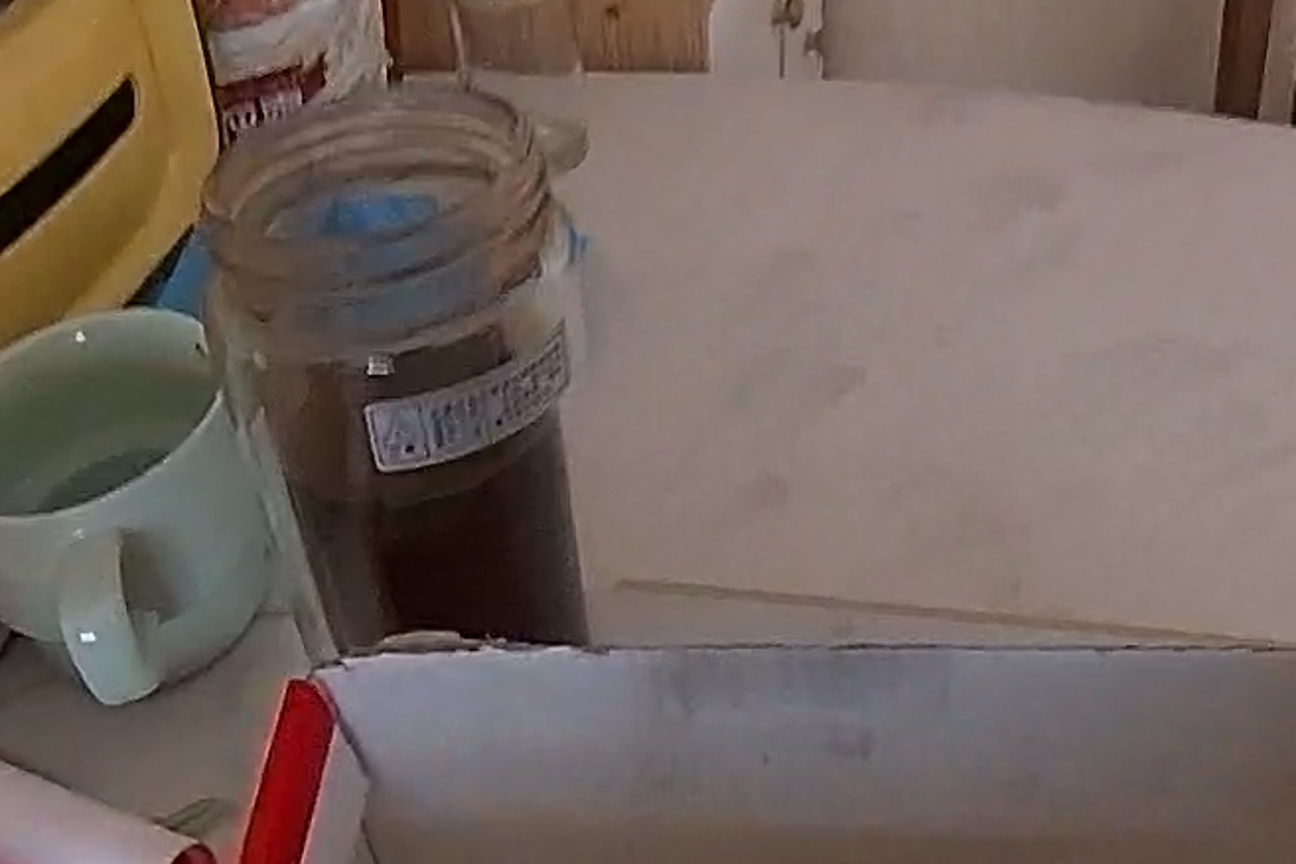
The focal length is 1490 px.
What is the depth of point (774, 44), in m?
0.88
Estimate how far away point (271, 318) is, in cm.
21.7
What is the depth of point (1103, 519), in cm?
42.5
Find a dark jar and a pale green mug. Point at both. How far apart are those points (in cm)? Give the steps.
Dark jar: pixel (383, 310), depth ≈ 21.8 cm
Pale green mug: pixel (162, 561), depth ≈ 33.3 cm
Offset in the image plane ≈ 9.7 cm
Depth offset = 33.3 - 21.8 = 11.5 cm
Total distance = √(offset in the image plane² + depth offset²) = √(9.7² + 11.5²) = 15.0 cm
